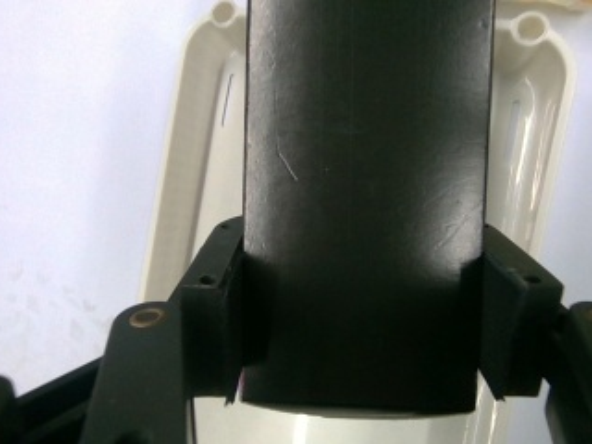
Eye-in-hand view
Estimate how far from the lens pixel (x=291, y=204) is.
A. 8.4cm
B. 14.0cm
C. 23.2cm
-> A
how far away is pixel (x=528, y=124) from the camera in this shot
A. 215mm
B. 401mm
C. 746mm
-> A
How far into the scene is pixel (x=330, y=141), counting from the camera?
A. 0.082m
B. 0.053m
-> A
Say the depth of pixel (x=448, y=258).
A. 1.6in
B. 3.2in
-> B
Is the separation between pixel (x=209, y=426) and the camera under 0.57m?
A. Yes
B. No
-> A
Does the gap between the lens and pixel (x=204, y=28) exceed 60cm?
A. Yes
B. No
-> B
